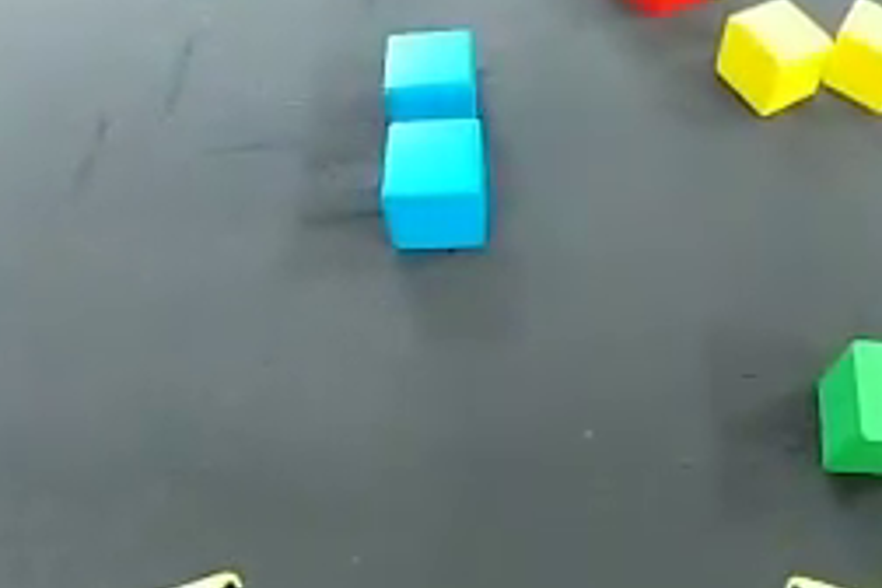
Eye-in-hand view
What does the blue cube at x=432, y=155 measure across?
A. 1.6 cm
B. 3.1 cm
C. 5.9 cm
B.
